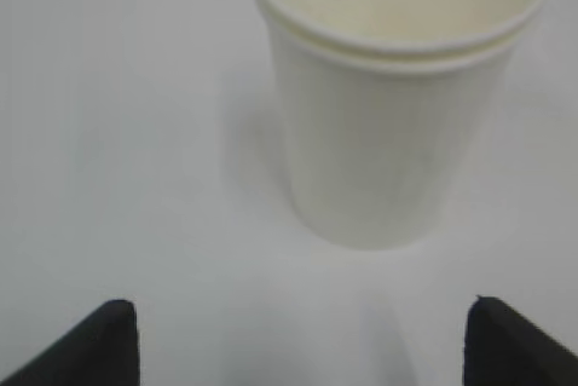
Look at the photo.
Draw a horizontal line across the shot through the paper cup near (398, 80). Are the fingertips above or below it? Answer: below
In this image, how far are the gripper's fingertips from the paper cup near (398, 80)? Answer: 6 cm
